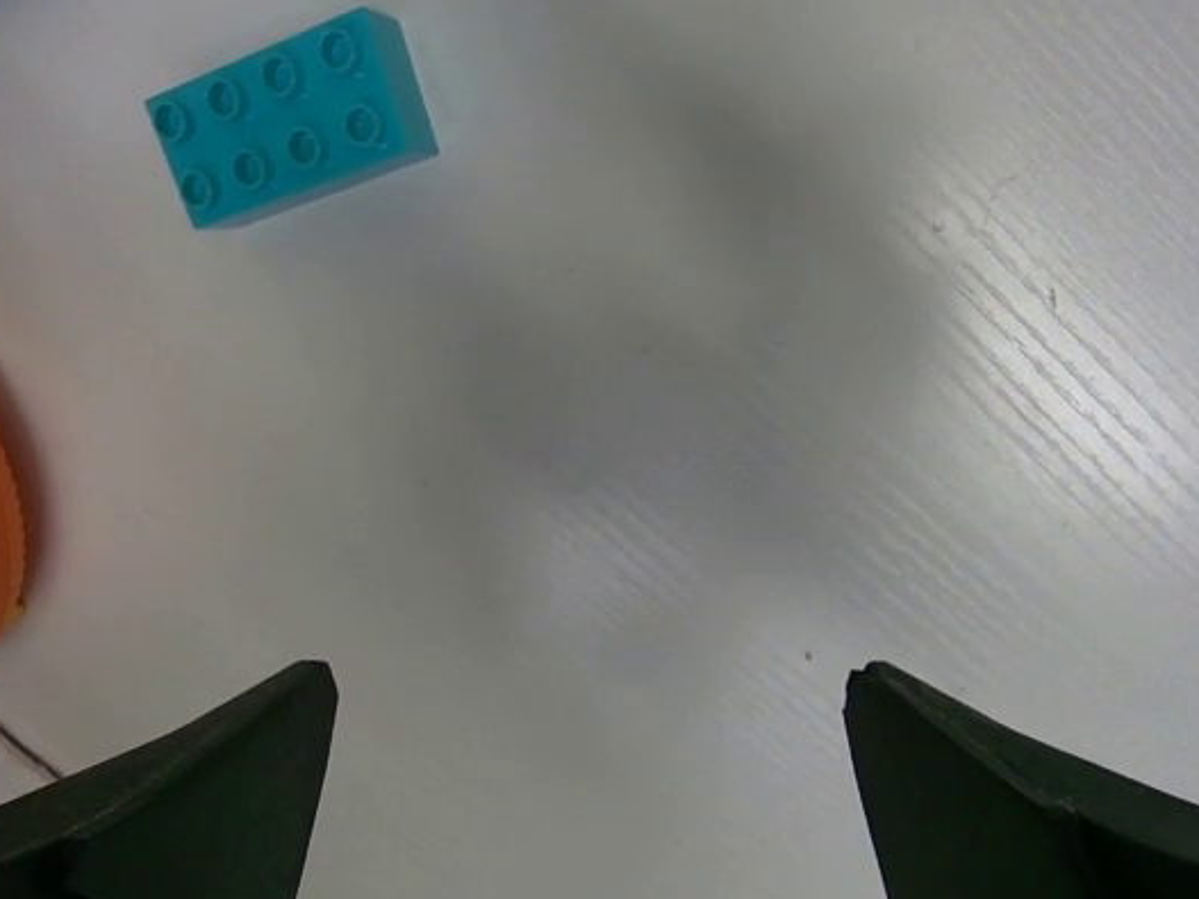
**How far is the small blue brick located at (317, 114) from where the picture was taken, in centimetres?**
20.8 centimetres

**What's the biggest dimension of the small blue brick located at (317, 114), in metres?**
0.065 metres

